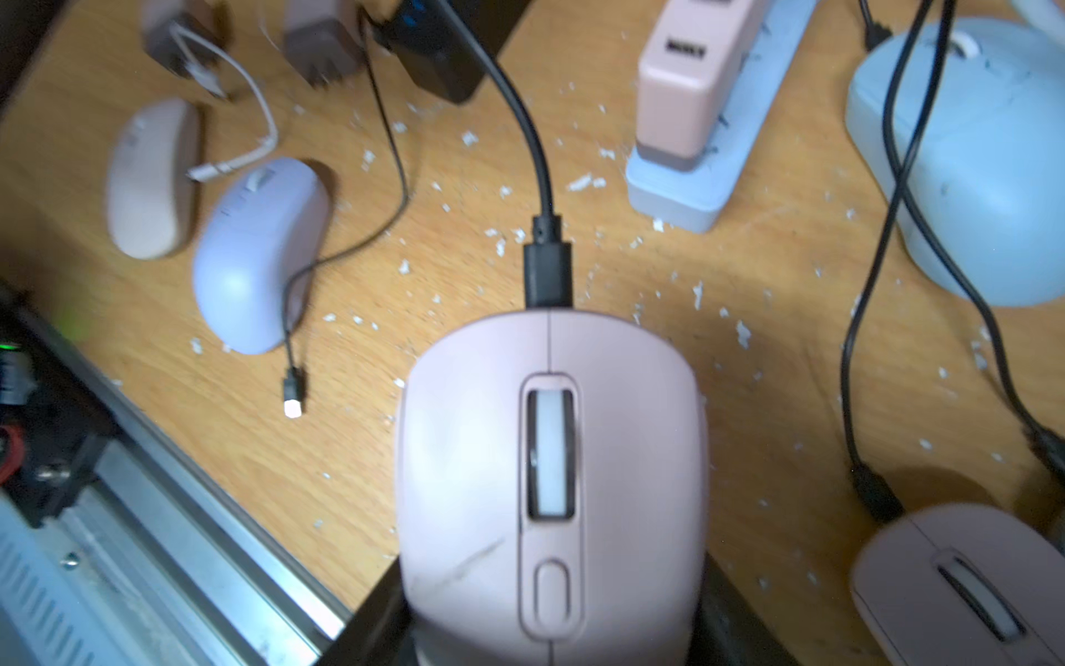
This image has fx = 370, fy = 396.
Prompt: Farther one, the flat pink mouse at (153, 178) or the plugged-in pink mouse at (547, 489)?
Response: That's the flat pink mouse.

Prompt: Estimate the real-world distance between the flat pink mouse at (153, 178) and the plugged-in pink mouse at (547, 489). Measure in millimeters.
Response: 331 mm or so.

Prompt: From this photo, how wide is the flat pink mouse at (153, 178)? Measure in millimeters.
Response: I'd say 54 mm.

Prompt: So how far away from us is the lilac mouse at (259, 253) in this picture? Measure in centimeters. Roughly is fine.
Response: Looks like 20 cm.

